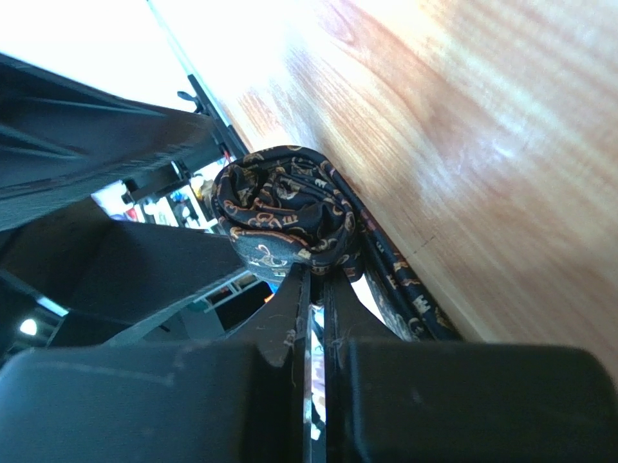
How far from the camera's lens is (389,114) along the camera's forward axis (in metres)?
0.08

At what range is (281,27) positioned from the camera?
0.379 feet

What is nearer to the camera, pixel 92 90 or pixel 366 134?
pixel 366 134

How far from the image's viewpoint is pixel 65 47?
730 mm

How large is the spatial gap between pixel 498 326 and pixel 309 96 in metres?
0.08

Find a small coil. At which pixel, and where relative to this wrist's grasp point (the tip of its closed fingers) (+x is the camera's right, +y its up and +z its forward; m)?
[285,217], offset (-0.011, 0.021, -0.016)

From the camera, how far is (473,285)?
86 mm

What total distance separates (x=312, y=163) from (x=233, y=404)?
0.393ft

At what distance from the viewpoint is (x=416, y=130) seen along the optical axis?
0.07 m

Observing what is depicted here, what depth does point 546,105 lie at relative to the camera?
44 mm

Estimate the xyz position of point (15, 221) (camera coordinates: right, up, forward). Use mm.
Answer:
(-83, 3, 118)

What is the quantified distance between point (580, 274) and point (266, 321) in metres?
0.06

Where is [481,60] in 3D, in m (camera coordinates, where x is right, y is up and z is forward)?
(0.021, 0.021, 0.050)

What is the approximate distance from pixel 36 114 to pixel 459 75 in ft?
0.43

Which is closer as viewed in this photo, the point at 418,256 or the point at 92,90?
the point at 418,256

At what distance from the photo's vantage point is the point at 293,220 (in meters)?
0.13

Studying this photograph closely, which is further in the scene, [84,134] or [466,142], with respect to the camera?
[84,134]

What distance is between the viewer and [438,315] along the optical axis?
0.369 feet
